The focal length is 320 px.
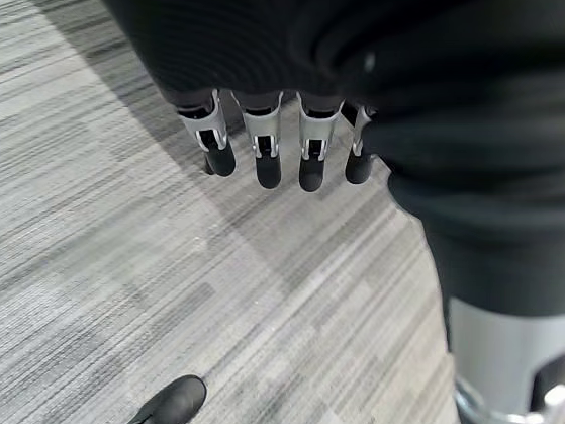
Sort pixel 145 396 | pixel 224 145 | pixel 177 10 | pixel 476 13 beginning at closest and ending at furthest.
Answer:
pixel 476 13 → pixel 177 10 → pixel 224 145 → pixel 145 396

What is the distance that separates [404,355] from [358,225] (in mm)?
313

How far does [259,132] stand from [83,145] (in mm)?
588

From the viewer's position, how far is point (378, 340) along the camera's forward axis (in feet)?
2.206

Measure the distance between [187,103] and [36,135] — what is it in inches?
25.69

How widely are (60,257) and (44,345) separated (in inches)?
5.42

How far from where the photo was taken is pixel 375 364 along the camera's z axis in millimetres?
649

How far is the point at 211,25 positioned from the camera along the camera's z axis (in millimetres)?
70

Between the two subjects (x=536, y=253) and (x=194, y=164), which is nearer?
(x=536, y=253)

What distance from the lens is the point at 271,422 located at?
0.548 meters

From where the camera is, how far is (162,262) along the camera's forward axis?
59.1 centimetres

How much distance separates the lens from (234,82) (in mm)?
87

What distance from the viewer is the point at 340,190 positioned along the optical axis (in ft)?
2.613

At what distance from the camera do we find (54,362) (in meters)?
0.489

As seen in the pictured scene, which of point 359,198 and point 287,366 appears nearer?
point 287,366

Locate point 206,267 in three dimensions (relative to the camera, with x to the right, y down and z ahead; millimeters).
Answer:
(-145, 108, 614)

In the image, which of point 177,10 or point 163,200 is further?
point 163,200

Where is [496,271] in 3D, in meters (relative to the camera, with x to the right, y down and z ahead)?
(0.051, 0.014, 0.073)

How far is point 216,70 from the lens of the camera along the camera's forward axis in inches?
3.29

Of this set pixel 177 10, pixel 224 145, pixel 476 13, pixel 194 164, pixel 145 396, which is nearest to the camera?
pixel 476 13

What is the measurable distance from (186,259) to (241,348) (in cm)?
19.5

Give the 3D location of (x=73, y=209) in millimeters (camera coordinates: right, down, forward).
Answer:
(-364, -2, 578)

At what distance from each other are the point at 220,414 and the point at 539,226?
60.0cm
